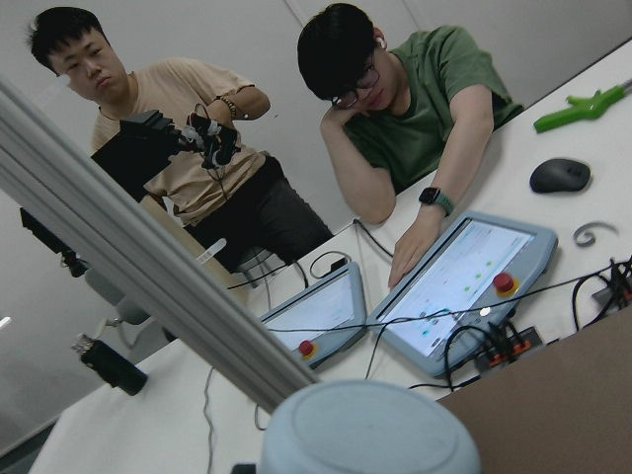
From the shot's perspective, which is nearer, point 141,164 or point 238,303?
point 238,303

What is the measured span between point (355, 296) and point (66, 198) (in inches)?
24.92

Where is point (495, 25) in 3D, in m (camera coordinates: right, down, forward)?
(0.823, -0.972, 2.106)

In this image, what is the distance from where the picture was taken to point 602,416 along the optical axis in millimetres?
419

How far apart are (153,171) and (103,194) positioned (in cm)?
70.4

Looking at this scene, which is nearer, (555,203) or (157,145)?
(555,203)

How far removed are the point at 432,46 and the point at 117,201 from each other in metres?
0.945

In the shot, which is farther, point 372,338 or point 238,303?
point 372,338

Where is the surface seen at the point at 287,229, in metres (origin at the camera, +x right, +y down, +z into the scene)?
(-0.091, -0.018, 1.410)

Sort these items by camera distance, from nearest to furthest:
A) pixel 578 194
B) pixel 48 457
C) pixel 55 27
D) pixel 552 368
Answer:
pixel 552 368, pixel 578 194, pixel 55 27, pixel 48 457

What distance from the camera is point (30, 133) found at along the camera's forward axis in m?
0.341

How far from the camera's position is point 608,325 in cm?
47.6

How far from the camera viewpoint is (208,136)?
1.093 metres

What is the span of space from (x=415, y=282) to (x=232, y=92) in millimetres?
877

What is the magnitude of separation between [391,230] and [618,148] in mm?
468

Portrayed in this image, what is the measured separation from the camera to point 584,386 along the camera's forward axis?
17.65 inches

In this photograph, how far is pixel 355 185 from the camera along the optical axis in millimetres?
1087

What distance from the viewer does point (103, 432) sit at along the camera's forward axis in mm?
1249

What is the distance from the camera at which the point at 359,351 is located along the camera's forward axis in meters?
0.848

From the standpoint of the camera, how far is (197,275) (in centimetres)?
41.8

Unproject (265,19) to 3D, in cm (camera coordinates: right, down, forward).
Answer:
(-23.3, -97.1, 204.8)

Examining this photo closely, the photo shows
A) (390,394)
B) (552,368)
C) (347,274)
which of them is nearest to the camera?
(390,394)

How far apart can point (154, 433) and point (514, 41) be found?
2187 mm
